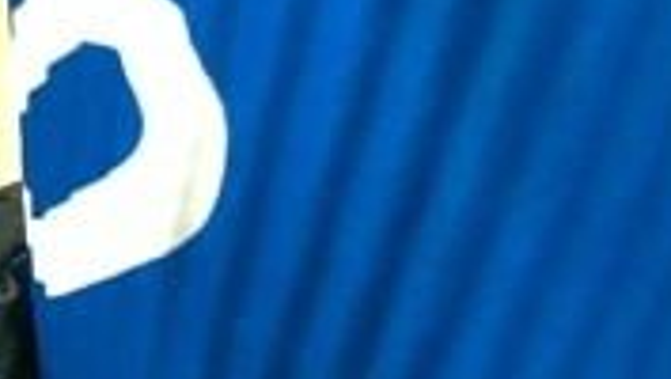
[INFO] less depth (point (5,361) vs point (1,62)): point (5,361)
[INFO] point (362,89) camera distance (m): 0.049
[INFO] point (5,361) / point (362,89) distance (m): 0.046
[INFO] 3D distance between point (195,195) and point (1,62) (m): 0.300
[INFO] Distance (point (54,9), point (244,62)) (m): 0.015
